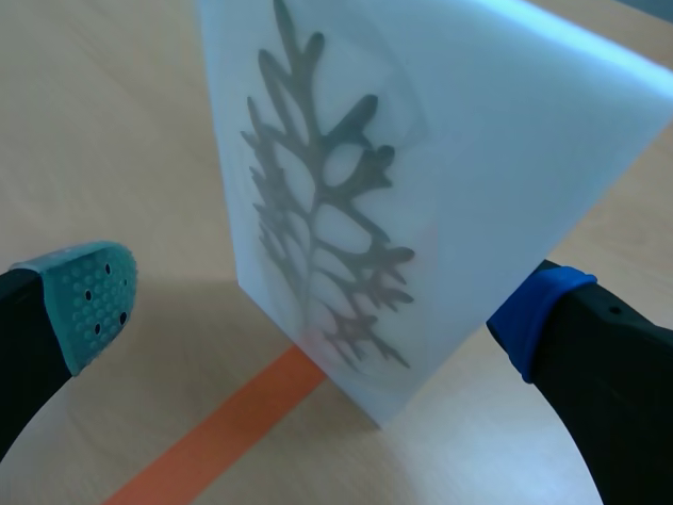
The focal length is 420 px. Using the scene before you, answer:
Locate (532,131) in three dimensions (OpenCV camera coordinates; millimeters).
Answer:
(29, -18, 60)

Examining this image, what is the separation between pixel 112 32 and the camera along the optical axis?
1.075 ft

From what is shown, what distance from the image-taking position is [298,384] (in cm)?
17.6

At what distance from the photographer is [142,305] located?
193 mm

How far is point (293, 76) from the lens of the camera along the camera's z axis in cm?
8.9

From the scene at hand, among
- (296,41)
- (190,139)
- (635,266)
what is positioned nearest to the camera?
(296,41)

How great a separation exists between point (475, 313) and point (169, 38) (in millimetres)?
340

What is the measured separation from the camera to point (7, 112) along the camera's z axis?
0.869 ft

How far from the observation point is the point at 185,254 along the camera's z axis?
0.211 metres

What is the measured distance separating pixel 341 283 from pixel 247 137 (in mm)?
50

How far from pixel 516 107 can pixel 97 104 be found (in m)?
0.294

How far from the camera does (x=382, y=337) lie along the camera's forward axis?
126mm

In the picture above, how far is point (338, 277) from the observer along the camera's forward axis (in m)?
0.125

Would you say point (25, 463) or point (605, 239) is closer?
point (25, 463)

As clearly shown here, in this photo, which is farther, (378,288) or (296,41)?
(378,288)

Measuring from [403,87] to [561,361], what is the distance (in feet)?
0.208

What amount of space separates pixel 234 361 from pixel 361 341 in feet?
0.228

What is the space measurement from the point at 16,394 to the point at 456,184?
9.3cm

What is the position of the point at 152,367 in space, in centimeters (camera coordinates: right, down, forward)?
(-7.8, 4.8, 17.7)

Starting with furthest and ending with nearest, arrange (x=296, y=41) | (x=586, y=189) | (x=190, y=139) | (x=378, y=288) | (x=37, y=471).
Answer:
(x=190, y=139)
(x=37, y=471)
(x=378, y=288)
(x=296, y=41)
(x=586, y=189)

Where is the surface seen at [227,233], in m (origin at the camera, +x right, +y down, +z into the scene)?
(-0.057, -0.010, 0.220)

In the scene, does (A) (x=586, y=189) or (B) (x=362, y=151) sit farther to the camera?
(B) (x=362, y=151)

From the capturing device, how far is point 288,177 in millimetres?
114
